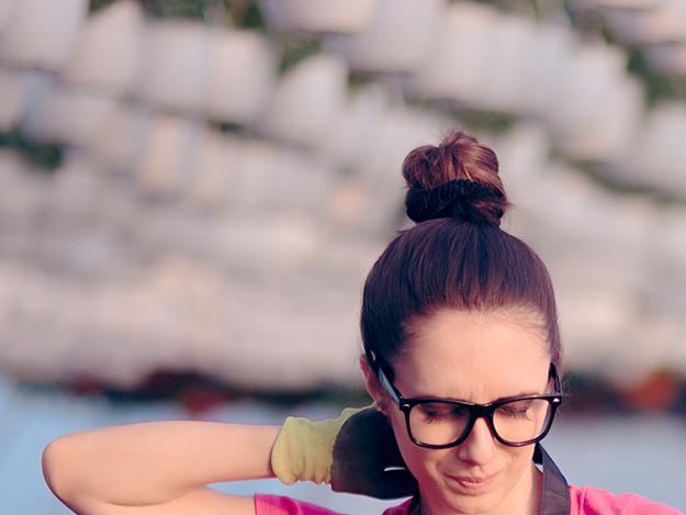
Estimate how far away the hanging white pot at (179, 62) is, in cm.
939.1
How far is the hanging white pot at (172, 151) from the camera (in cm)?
1211.7
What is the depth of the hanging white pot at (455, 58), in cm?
912.5
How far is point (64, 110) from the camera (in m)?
10.492
